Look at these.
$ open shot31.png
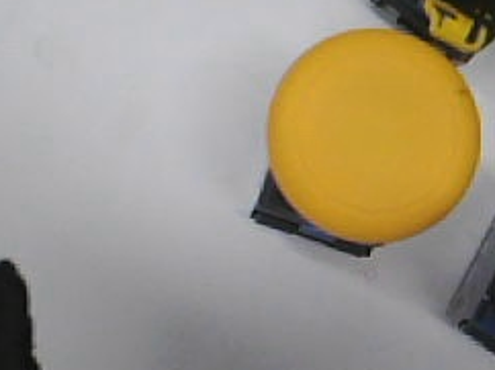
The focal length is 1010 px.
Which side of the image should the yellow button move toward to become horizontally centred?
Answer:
left
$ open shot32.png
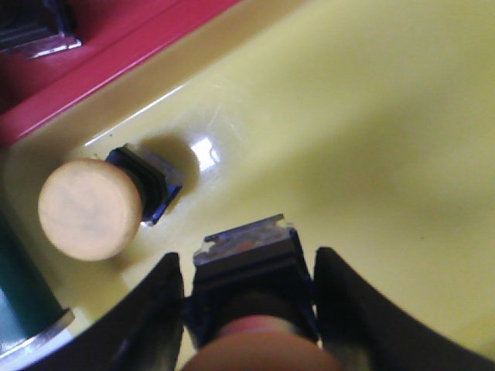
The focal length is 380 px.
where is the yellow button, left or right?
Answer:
left
